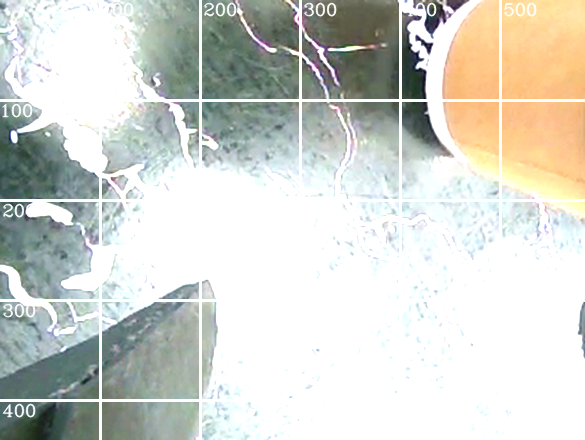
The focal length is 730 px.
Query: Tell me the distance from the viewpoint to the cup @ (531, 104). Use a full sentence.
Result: The distance between the lens and the cup @ (531, 104) is 18.7 cm.
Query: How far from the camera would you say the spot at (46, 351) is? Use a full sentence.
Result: From the viewpoint of this photo, the spot at (46, 351) is 21.6 cm away.
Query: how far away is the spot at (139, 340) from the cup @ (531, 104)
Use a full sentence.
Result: distance from the cup @ (531, 104) to the spot at (139, 340) is roughly 12.3 cm
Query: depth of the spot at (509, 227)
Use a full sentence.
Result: Seen from the camera, the spot at (509, 227) lies at a depth of 28.7 cm.
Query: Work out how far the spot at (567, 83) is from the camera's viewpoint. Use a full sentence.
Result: The camera sees the spot at (567, 83) at a depth of 17.3 cm.
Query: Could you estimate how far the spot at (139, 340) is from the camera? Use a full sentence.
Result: As far as I can tell, the spot at (139, 340) is 11.3 cm from the camera.
